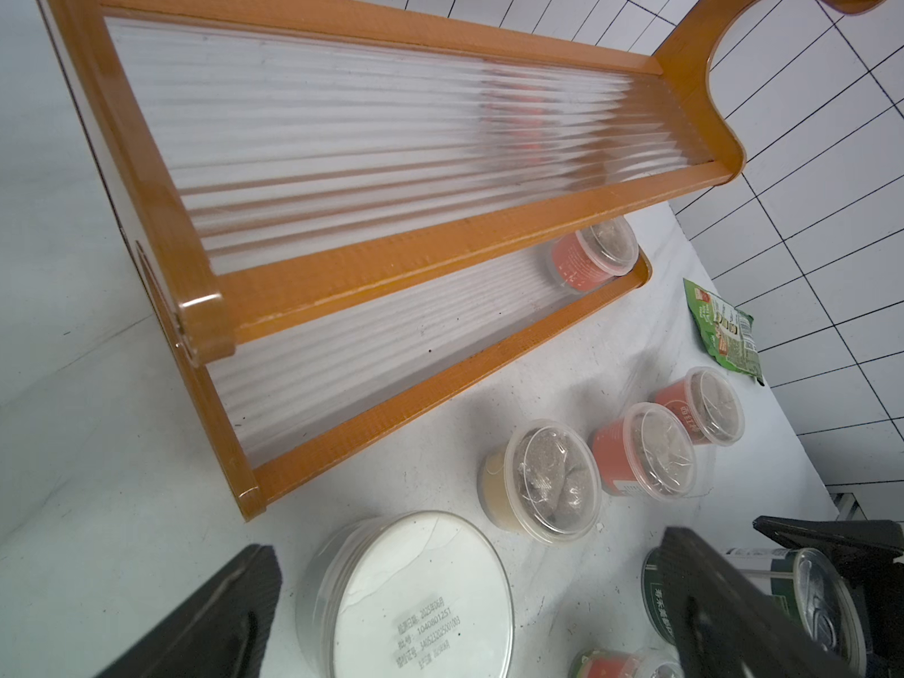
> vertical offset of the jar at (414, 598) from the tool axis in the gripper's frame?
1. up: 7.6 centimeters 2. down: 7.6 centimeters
2. down: 7.6 centimeters
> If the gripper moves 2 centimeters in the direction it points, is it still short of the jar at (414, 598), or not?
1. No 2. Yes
2. Yes
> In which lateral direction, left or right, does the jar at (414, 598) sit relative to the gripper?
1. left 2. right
1. left
